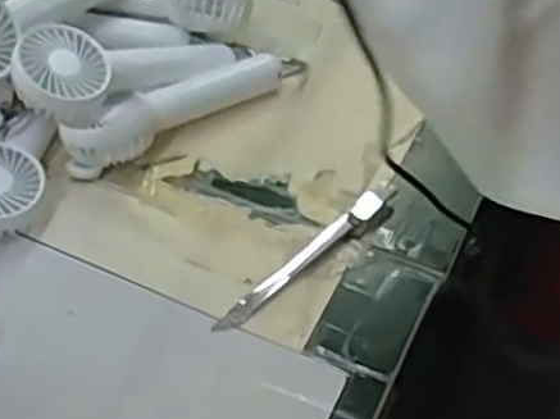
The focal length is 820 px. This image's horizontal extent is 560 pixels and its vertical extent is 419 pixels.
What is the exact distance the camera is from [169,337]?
1.498 ft

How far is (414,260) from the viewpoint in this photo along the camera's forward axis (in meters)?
0.483

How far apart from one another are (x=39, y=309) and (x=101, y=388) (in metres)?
0.064

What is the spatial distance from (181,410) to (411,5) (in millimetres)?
248

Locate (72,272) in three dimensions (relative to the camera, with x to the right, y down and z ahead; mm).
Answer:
(-123, 37, 481)

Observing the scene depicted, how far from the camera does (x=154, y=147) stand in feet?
1.750

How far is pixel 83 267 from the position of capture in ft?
1.583

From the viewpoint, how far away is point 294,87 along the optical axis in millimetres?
560

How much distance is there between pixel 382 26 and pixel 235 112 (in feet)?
0.845

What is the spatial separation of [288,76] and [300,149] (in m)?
0.058

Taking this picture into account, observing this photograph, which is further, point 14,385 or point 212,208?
point 212,208

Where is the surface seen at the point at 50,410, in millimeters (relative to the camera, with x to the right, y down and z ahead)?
(-126, 110, 437)

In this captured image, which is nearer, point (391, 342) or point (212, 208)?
point (391, 342)

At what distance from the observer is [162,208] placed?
0.503 metres

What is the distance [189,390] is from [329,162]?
17.3 centimetres

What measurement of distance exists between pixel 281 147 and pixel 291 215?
53 millimetres

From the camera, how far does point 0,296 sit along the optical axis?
0.471 m

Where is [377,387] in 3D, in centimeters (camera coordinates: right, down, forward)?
(5.2, 9.5, 43.5)

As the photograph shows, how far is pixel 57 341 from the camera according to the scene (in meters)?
0.458

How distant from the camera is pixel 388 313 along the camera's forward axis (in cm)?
46.3
